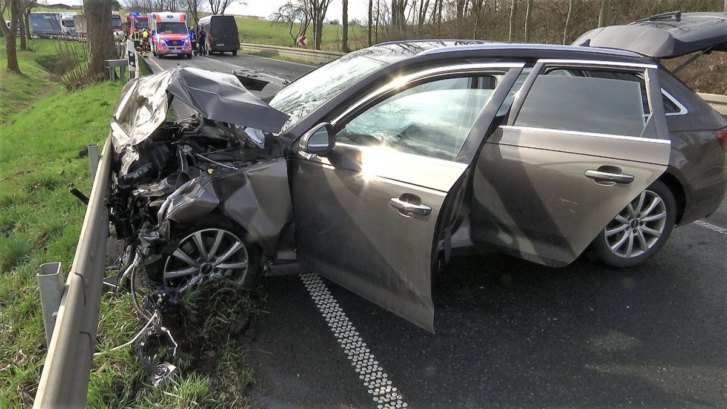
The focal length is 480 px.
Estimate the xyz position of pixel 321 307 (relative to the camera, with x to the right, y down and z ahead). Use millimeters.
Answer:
(-287, 702, 3305)

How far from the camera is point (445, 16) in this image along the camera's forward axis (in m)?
27.9

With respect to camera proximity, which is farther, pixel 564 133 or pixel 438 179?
pixel 564 133

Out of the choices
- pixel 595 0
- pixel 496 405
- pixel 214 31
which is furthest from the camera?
pixel 214 31

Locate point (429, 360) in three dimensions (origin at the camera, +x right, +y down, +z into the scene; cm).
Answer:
(38, 91, 283)

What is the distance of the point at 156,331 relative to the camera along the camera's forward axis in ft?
9.08

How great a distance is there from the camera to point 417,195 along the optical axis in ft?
8.60

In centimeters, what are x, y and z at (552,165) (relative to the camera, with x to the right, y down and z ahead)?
(122, -25, 313)

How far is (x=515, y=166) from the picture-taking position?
3.21 m

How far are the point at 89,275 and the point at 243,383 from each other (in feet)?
3.06

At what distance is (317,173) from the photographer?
119 inches

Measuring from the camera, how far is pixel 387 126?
3062mm

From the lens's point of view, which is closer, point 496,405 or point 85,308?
point 85,308

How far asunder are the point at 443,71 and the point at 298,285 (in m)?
1.82

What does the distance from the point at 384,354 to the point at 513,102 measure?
187 centimetres

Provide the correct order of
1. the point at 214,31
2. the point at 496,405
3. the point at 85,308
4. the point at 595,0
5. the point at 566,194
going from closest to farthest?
the point at 85,308 → the point at 496,405 → the point at 566,194 → the point at 595,0 → the point at 214,31

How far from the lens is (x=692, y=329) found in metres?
3.14

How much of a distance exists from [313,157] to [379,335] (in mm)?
1196

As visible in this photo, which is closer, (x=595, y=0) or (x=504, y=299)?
(x=504, y=299)

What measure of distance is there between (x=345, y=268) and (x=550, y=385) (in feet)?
4.36

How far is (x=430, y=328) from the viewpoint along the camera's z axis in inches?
104

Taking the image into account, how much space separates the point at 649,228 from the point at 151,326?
12.0 feet

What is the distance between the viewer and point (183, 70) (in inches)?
138
